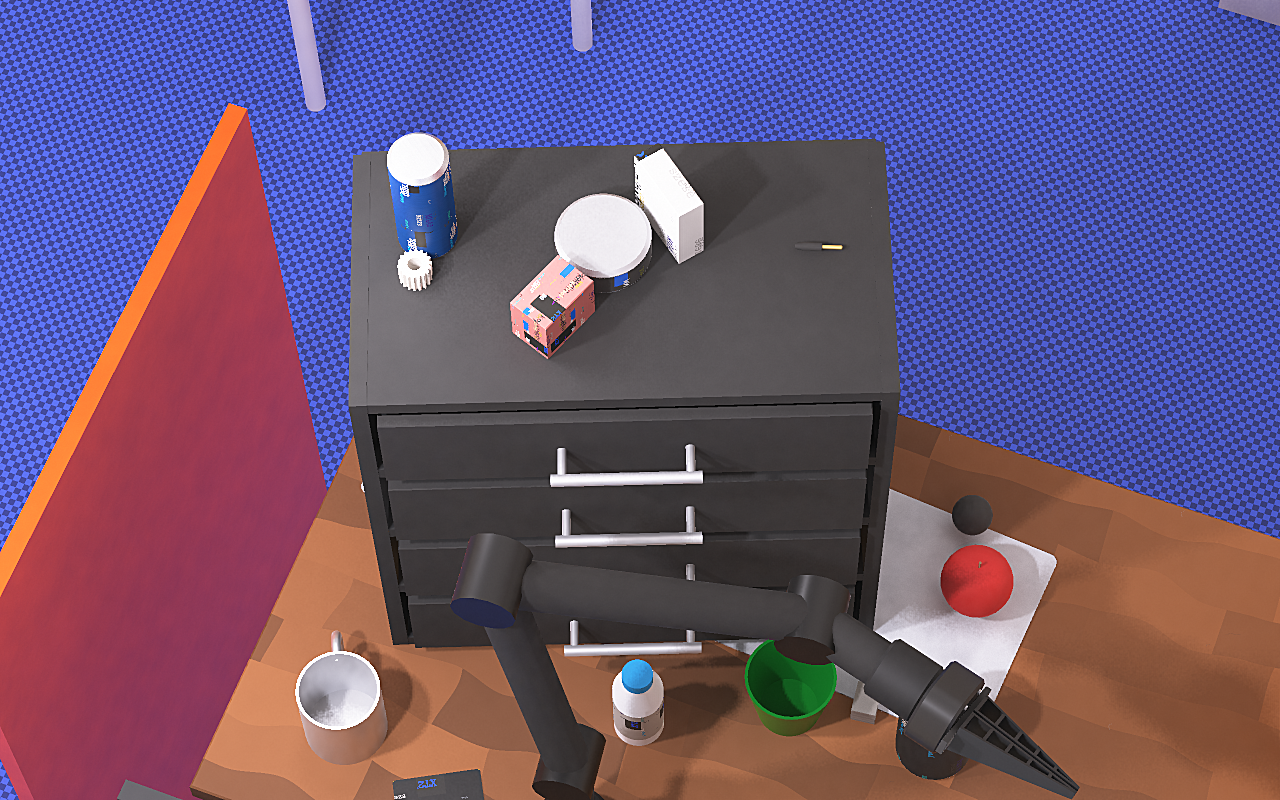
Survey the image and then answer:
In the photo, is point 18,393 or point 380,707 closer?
point 380,707

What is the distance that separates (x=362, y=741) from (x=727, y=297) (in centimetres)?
62.7

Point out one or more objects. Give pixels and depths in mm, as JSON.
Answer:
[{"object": "ball", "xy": [972, 515], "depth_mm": 3486}, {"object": "plug", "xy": [815, 246], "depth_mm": 3075}]

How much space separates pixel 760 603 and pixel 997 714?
0.231 m

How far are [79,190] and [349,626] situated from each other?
147.1 centimetres

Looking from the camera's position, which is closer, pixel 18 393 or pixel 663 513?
pixel 663 513

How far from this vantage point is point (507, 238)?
10.140 feet

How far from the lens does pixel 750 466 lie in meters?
3.110

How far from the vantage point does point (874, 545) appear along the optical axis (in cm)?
328.9

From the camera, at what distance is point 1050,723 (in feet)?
11.240

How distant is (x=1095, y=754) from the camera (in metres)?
3.410

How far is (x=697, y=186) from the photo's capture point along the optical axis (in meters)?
3.113

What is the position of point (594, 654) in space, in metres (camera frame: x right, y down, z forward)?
(-0.044, 0.246, 3.386)

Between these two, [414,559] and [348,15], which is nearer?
[414,559]

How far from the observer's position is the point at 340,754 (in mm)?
3391

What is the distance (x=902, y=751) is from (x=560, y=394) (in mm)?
592

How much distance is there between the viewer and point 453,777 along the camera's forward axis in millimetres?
3407

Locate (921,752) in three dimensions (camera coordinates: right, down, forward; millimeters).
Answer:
(268, 336, 3340)
